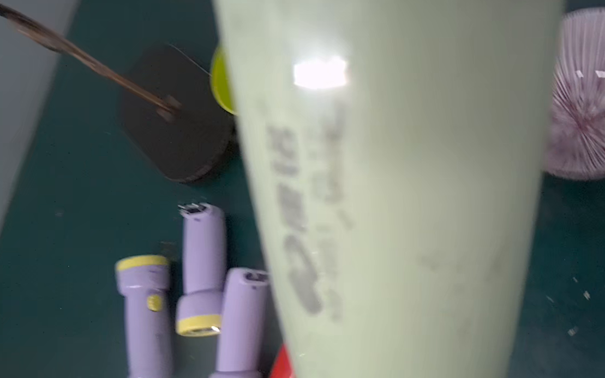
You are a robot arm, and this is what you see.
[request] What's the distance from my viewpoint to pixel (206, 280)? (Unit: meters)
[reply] Approximately 0.385 metres.
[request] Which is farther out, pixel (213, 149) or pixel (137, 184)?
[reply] Pixel (137, 184).
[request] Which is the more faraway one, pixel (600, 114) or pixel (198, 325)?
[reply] Pixel (198, 325).
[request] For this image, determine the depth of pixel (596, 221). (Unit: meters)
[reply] Approximately 0.231 metres.
